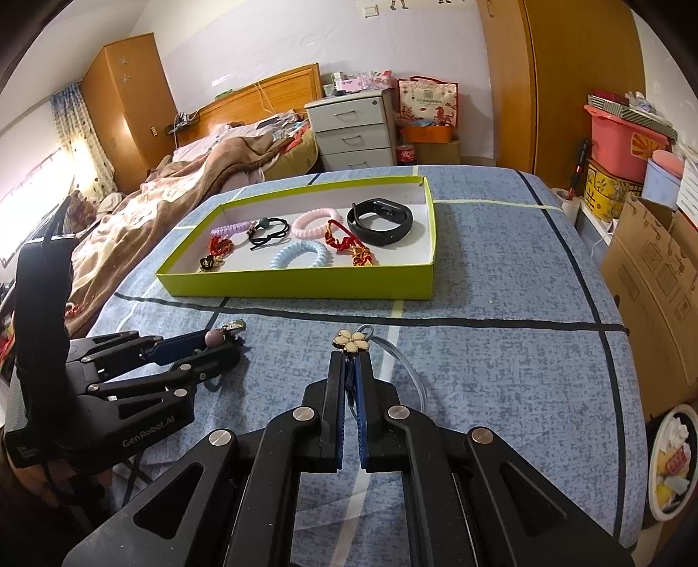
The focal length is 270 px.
> Given the cream flower charm located at 351,340 and the brown blanket located at 175,183, return the one closer to the camera.
cream flower charm
> Along the camera's viewing axis, how much farther is pixel 266,122 than pixel 250,459 (centimeters)? Just the number.
131.3
> Where along the depth axis is pixel 177,106, counting from the camera (centimeters)? Just the number.
163.8
